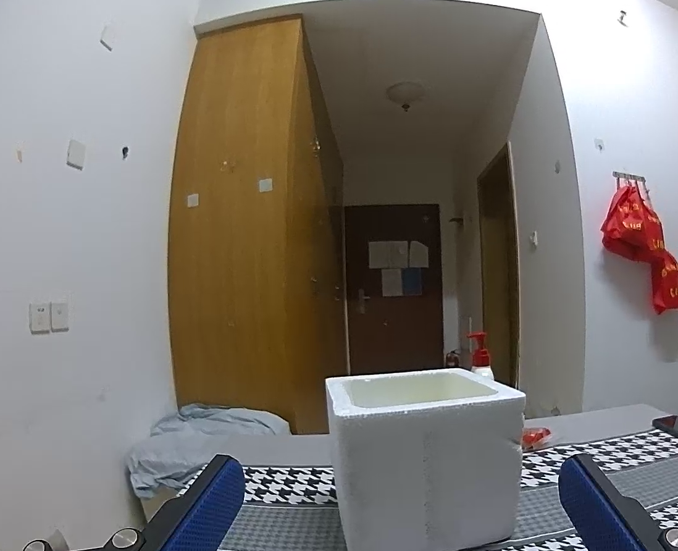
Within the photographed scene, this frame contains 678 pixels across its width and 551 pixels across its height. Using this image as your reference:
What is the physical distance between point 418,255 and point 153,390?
3.195 meters

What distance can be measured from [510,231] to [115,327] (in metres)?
2.441

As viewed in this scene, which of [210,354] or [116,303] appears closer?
[116,303]

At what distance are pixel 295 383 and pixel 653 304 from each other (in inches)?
67.15

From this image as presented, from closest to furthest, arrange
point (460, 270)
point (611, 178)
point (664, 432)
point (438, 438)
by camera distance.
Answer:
point (438, 438)
point (664, 432)
point (611, 178)
point (460, 270)

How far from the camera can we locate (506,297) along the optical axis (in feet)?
9.233

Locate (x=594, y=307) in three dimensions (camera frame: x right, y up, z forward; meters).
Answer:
(1.072, -0.099, 1.348)

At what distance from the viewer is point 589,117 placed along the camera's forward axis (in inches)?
55.56

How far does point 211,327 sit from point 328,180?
1.729 meters

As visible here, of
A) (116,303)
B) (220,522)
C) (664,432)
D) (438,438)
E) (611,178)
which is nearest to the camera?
(220,522)

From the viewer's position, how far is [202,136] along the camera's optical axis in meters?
1.704

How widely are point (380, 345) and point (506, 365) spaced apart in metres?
1.568

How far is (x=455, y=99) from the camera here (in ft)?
8.819

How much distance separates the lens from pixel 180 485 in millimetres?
1050

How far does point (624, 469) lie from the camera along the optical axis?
1.236 feet

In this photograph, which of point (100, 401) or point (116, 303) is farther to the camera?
point (116, 303)

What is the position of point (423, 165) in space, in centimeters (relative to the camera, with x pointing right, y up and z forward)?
(90.9, 126.9, 414.0)

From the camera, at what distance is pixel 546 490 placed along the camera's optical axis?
0.378 m

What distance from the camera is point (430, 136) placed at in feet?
11.401

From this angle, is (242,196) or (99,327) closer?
(99,327)

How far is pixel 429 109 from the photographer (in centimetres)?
290.6

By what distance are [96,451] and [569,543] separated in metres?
1.335

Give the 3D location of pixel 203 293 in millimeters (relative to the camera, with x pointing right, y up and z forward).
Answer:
(-613, -62, 1644)
